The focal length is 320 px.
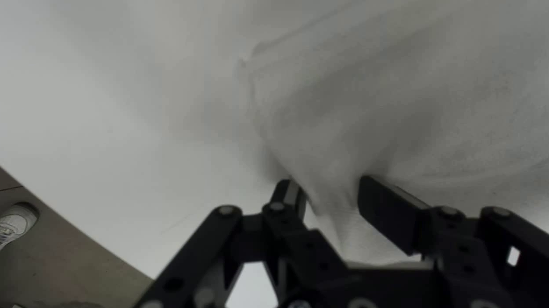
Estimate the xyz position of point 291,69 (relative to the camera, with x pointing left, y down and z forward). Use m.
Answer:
(-0.008, -0.037, 0.142)

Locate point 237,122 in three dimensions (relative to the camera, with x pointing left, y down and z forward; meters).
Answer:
(0.018, -0.015, 0.157)

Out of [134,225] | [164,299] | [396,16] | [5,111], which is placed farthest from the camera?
[134,225]

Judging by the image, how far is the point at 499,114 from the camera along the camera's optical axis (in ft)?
0.482

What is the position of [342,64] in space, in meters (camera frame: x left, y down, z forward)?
(-0.030, -0.039, 0.140)

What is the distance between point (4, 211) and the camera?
1267 millimetres

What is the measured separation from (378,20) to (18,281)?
1912mm

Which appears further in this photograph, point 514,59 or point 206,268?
point 514,59

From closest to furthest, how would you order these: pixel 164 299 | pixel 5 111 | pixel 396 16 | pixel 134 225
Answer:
pixel 164 299, pixel 396 16, pixel 5 111, pixel 134 225

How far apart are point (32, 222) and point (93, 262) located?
0.305m

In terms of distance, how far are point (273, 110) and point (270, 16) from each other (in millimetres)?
41

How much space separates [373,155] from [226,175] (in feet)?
0.253

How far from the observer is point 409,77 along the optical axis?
5.57 inches

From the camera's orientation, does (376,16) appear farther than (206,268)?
Yes

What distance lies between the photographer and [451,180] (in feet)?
0.548

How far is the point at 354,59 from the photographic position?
139mm

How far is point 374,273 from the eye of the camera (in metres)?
0.094

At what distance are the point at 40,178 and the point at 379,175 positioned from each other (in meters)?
0.183

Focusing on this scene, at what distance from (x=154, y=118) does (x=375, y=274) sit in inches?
4.75

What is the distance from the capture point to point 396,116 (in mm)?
151

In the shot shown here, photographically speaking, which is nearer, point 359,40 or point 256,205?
point 359,40

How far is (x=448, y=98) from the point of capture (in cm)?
14.5

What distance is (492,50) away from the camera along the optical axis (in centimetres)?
13.4
